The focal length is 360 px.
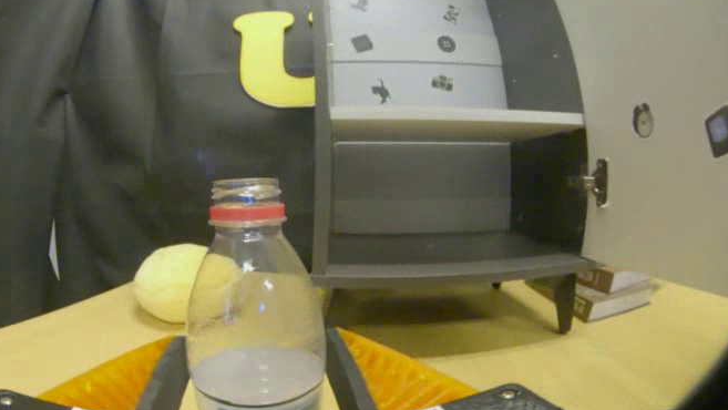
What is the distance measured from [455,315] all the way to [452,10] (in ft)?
2.314

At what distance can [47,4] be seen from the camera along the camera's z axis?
0.546m

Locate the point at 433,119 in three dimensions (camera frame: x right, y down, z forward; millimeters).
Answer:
(89, -113, 415)

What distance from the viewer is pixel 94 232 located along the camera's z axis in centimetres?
80.0

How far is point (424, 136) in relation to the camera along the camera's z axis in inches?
23.62

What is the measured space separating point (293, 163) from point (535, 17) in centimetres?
66.1

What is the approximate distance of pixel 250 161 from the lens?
84.2 cm

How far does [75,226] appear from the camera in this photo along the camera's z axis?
775 mm

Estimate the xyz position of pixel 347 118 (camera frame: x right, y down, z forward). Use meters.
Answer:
(-0.017, -0.117, 0.412)

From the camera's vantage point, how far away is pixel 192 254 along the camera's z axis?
1.749 ft

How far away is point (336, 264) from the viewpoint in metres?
0.497

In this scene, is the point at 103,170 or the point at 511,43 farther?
the point at 103,170

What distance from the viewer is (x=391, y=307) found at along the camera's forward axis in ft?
2.122

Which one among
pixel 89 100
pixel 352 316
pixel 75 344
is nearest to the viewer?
pixel 75 344

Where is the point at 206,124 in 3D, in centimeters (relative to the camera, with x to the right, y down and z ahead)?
(-39.5, -23.1, 81.3)

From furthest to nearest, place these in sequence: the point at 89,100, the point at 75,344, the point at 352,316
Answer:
the point at 89,100 → the point at 352,316 → the point at 75,344

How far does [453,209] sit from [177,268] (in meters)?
0.533

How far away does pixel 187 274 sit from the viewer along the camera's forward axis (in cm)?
49.6

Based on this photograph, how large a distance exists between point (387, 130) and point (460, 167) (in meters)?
0.267

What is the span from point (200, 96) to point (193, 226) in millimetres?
396

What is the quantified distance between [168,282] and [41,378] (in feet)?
0.876

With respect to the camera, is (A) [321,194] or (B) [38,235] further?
(B) [38,235]
